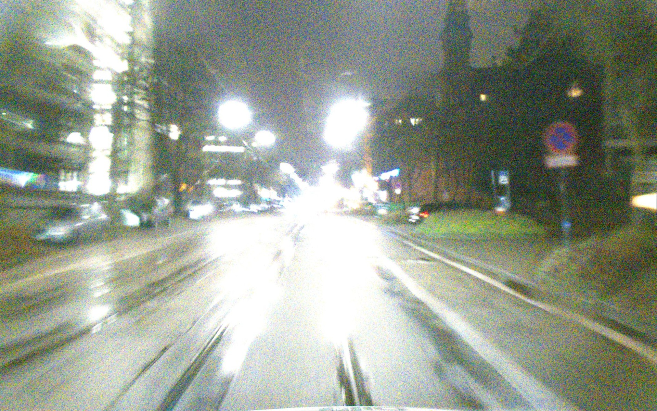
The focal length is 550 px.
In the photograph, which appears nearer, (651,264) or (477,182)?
(651,264)

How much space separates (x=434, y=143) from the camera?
130 feet

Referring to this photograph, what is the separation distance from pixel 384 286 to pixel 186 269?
4852 mm

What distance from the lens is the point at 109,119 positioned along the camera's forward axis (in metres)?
25.8

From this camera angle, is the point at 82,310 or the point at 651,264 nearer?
the point at 82,310

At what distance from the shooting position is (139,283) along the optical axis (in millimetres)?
10123

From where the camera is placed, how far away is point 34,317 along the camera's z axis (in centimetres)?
711

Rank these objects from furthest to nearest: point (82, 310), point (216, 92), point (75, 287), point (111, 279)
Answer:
point (216, 92) → point (111, 279) → point (75, 287) → point (82, 310)

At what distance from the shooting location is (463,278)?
1114 centimetres

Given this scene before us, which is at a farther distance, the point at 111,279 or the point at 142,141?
the point at 142,141

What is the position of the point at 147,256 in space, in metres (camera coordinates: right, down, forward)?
(-5.19, 1.44, 15.41)

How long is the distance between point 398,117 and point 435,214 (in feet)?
50.3

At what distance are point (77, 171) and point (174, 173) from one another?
2189 cm

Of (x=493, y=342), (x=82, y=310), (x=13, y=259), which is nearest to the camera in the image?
(x=493, y=342)

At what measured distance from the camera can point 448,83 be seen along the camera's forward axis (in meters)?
38.4

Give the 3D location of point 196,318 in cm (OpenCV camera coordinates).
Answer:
(-180, 145, 723)

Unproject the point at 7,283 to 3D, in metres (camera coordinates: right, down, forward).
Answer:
(-6.17, 1.46, 10.43)

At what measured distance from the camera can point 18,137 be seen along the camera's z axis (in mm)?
40196

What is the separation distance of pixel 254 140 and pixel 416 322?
57.3 meters

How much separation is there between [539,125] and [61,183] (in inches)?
1960

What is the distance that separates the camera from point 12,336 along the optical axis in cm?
616

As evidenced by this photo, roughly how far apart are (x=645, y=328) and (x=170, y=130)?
30.0m

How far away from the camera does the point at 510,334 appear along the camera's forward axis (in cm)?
659
